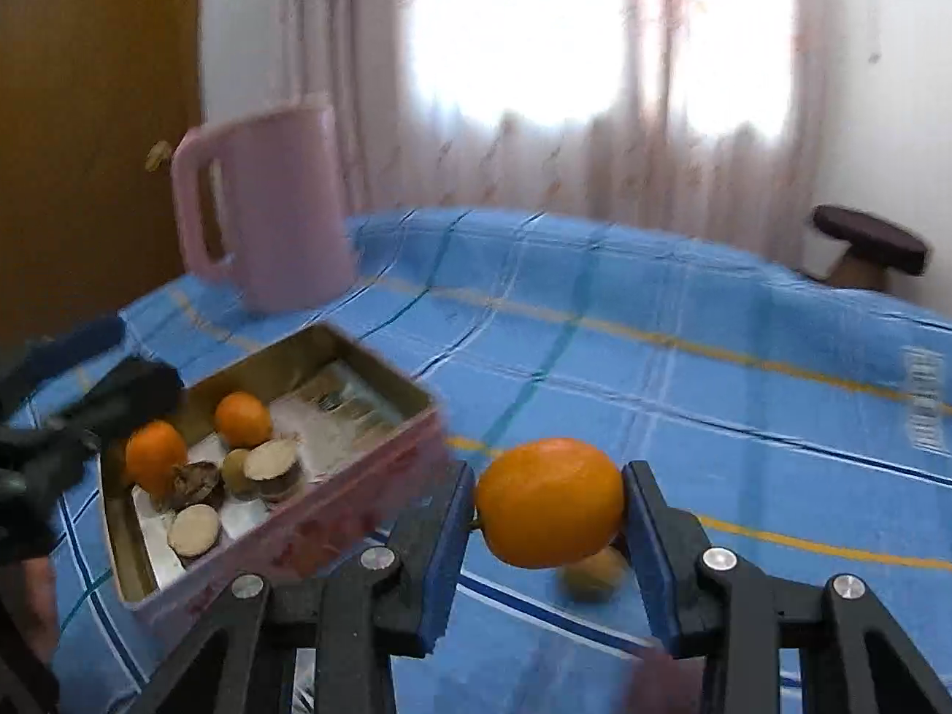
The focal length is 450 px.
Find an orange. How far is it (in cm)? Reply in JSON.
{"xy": [548, 501], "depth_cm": 10.3}
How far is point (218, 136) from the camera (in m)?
0.308
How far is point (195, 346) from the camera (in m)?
0.354
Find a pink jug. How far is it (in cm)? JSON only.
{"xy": [281, 208], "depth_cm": 37.4}
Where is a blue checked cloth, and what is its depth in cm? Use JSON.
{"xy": [759, 385], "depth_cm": 30.7}
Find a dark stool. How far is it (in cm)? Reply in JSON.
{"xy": [877, 244], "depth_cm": 146.6}
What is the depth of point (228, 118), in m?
0.729
